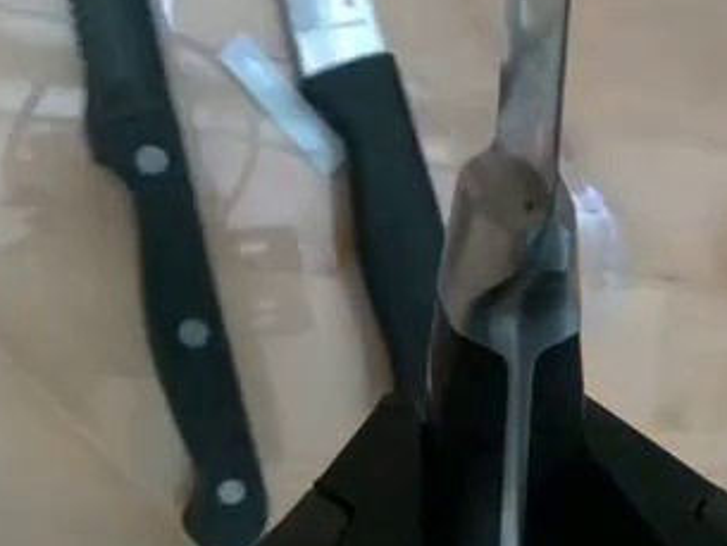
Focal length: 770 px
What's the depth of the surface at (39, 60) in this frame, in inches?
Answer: 6.6 inches
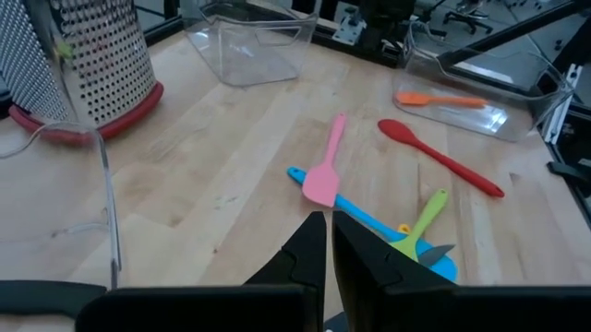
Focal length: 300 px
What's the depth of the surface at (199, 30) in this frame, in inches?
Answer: 21.8 inches
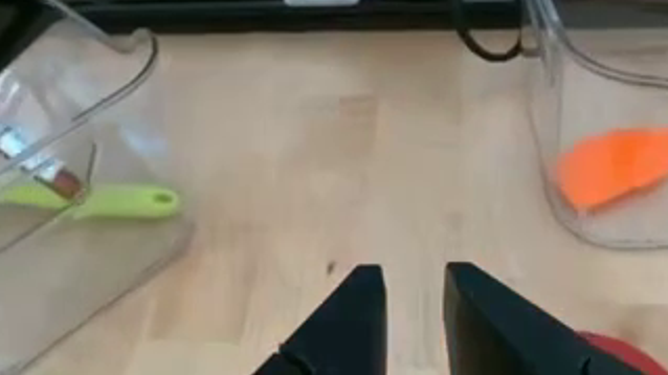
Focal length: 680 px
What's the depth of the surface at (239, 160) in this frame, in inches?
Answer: 14.6 inches
